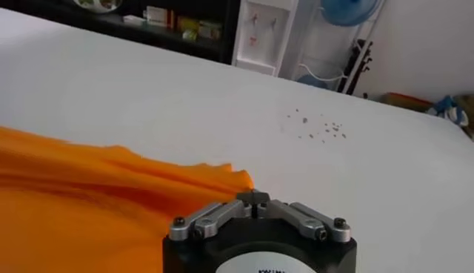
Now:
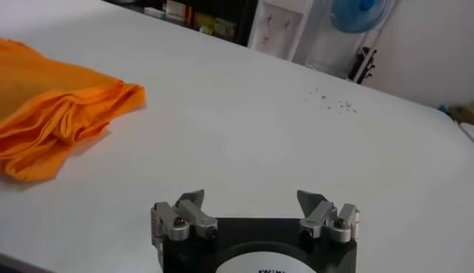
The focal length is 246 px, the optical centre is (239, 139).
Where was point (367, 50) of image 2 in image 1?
[363, 42]
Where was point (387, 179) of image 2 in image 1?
[387, 239]
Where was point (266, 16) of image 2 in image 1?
[251, 16]
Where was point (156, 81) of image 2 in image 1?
[92, 126]
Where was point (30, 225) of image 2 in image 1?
out of view
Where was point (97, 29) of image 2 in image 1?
[32, 60]
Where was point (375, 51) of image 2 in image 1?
[371, 43]
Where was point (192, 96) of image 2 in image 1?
[135, 143]
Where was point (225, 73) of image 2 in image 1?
[185, 102]
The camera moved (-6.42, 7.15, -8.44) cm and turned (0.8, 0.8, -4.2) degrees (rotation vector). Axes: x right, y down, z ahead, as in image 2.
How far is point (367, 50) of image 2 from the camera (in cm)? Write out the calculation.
Match in image 1: (363, 42)
Lens distortion: small
With the camera's turn undone = (363, 42) rotated by (-0.8, -0.8, 4.2) degrees = (365, 56)
Shift in y = 56 - 50 = 6 px, too small to triangulate
Estimated depth: about 162.7 cm
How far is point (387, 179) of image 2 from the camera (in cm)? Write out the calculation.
Match in image 1: (387, 239)
Lens distortion: small
With the camera's turn undone = (387, 239) rotated by (-0.8, -0.8, 4.2) degrees = (375, 253)
Shift in y = 253 - 179 = 74 px
Pixels from centre = 253 - 139 = 114 px
Depth = (focal length * move down - pixels from centre * move ahead) / shift = (246 * 7.15 - 114 * (-8.44)) / 74 = (1758.9 - (-962.16)) / 74 = 2721.06 / 74 = 36.8 cm
